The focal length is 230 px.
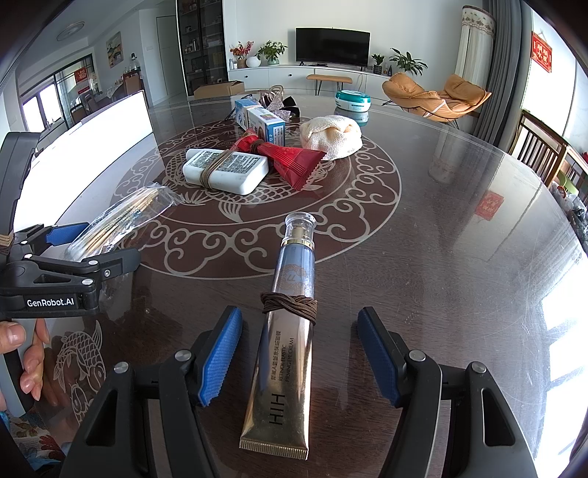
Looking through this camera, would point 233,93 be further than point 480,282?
Yes

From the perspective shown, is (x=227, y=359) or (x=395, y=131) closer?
(x=227, y=359)

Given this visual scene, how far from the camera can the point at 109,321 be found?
0.118m

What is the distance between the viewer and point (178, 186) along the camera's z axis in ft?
0.698

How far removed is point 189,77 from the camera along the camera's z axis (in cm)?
235.9

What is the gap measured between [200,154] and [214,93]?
2.870 meters

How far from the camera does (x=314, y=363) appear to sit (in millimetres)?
111

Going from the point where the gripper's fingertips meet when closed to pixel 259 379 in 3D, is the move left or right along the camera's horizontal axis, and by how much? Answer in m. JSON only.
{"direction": "left", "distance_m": 0.018}

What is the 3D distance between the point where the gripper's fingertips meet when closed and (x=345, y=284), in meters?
0.036

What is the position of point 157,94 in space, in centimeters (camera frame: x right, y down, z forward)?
(-269.2, -306.3, 293.0)

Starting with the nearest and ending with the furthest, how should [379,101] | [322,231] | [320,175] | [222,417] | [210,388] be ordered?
[210,388]
[222,417]
[322,231]
[320,175]
[379,101]

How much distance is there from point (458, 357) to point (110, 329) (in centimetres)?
23.5

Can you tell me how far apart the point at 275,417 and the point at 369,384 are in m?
0.055

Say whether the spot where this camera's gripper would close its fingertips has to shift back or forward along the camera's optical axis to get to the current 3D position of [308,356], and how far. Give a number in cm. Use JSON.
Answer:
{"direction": "back", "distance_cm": 3.2}

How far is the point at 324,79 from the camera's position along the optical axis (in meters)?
1.874

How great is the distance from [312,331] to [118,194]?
0.281 m

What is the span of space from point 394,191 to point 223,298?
18.2 centimetres

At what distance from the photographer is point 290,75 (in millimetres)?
2114

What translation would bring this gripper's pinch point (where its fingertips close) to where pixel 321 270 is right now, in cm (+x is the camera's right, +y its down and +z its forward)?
(1.4, -2.5, 1.8)

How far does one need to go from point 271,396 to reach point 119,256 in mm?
134

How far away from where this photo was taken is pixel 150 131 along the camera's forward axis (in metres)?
0.349

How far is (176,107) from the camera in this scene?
0.488 metres

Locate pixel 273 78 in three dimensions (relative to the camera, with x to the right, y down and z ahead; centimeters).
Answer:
(-29.7, -216.1, 219.0)

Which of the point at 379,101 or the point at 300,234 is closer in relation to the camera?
the point at 300,234

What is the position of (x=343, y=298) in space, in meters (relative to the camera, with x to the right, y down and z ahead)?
(0.028, 0.027, 0.135)

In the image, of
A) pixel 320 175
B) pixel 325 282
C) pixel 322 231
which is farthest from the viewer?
pixel 320 175

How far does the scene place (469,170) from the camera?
0.256 meters
